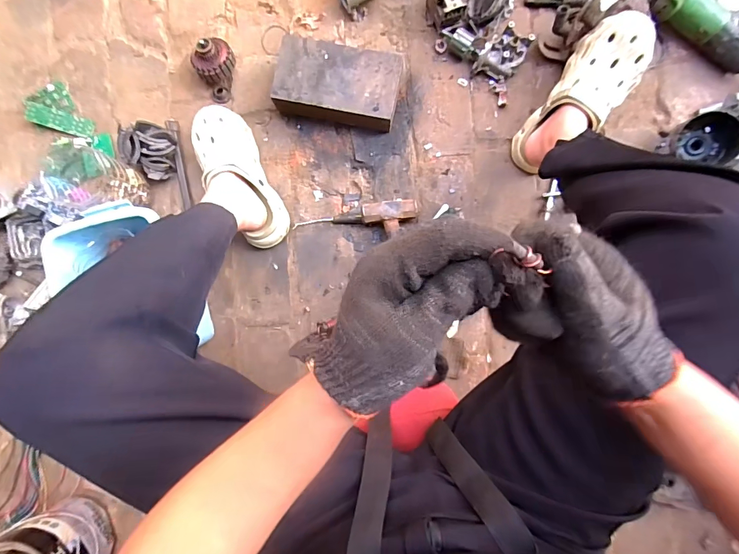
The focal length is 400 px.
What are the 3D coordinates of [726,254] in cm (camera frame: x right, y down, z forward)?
(26.8, -1.7, 30.2)

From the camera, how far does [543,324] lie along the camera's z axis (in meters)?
0.225

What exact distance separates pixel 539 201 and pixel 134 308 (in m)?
0.681

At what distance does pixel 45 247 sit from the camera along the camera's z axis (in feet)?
2.037

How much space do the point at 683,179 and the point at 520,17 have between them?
0.552 m

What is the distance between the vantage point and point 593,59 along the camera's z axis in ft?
2.000

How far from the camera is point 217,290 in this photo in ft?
2.573

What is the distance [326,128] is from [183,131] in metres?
0.280

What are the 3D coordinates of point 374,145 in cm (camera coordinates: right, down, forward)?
(0.9, -25.0, 75.6)

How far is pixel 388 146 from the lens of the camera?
75.6 cm

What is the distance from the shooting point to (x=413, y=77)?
751 millimetres

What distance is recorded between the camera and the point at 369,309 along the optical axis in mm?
208

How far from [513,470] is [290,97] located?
664 millimetres

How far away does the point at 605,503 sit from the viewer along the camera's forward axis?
38.8 cm

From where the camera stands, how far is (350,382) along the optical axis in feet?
0.720

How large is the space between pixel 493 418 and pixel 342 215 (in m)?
0.468

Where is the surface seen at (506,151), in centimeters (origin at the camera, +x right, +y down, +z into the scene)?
(25.5, -23.5, 74.4)

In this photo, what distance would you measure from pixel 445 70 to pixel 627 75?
0.972 ft

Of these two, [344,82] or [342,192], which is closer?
[344,82]
